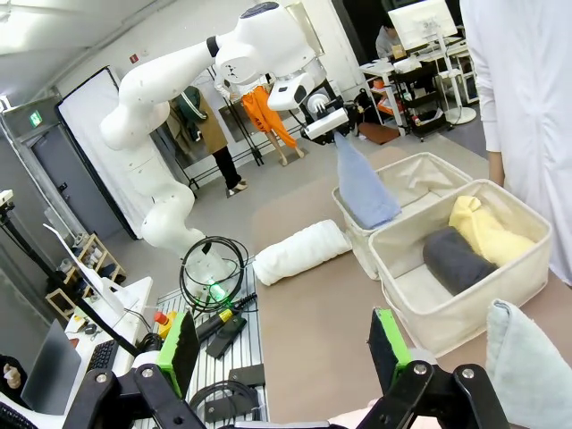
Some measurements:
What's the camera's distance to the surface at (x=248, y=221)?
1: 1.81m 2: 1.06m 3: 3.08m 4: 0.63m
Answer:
3
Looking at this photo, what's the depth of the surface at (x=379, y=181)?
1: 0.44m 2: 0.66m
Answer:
2
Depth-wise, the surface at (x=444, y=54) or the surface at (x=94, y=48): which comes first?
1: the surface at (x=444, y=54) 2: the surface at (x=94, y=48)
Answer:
1
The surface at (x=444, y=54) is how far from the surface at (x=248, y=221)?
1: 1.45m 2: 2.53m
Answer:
2
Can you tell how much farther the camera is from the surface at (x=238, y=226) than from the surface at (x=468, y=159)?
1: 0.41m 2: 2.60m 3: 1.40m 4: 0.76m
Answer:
4
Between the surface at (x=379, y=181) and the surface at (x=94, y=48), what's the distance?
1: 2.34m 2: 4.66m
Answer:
2
